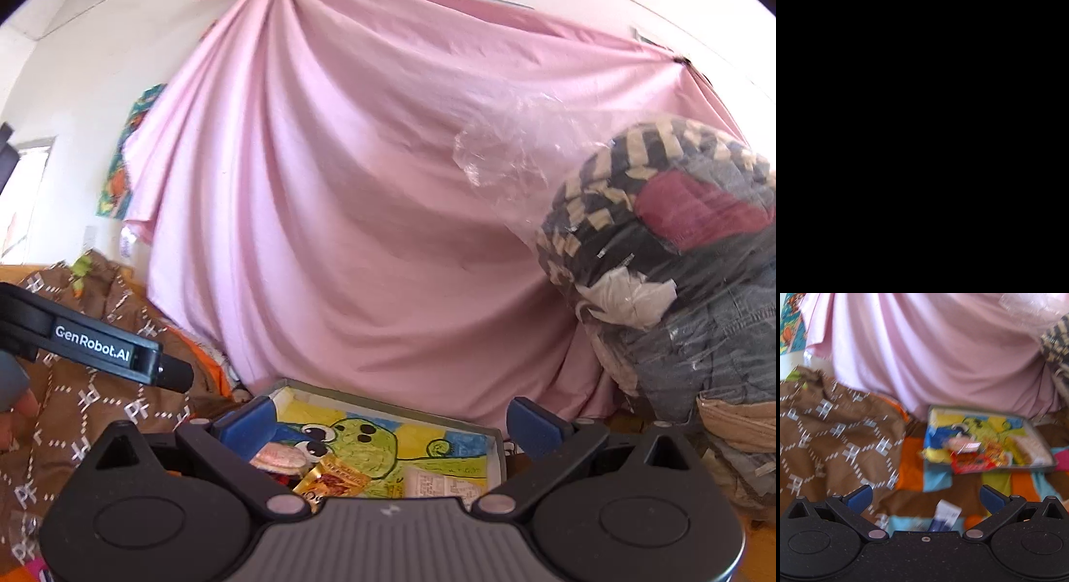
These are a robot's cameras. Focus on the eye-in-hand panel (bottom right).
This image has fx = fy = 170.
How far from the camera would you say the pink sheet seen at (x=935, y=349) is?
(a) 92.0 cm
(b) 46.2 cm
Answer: (b)
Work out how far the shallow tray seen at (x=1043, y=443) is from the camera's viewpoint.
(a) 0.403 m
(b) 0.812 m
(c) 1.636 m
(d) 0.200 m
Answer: (a)
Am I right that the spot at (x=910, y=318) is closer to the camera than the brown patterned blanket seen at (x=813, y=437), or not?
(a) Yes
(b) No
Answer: (b)
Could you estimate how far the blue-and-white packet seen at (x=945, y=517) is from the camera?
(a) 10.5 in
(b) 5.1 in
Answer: (a)
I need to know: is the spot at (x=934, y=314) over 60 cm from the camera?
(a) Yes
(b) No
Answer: (b)
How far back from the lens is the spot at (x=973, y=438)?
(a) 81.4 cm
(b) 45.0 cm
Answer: (b)
